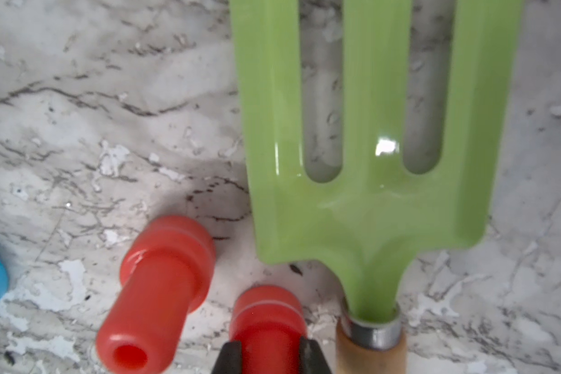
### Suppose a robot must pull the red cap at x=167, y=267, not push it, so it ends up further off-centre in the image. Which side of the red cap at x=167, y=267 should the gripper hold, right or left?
left

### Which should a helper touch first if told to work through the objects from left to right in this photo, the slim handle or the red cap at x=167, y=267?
the red cap

